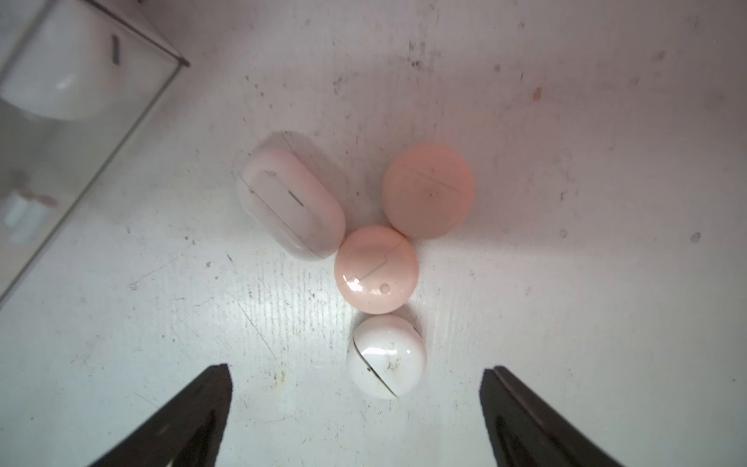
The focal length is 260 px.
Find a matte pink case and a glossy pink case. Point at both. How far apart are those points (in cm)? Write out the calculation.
Matte pink case: at (428, 190), depth ≈ 13.6 cm
Glossy pink case: at (376, 269), depth ≈ 14.5 cm
Difference in the image plane ≈ 4.8 cm
Depth difference = 14.5 − 13.6 = 0.9 cm
Straight-line distance = √(difference in the image plane² + depth difference²) = √(4.8² + 0.9²) = 4.9 cm
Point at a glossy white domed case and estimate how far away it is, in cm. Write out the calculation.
Position in the image: (388, 356)
Opposite edges: (347, 356), (426, 356)
Apparent size = 426 − 347 = 79 px
Physical size ≈ 4.8 cm
Depth = focal length × physical size / apparent size = 260 × 4.8 / 79 = 15.8 cm
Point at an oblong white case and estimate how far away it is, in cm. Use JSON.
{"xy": [291, 203], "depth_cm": 13.7}
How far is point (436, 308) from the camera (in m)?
0.169
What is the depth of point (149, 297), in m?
0.175
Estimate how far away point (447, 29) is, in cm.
14.0
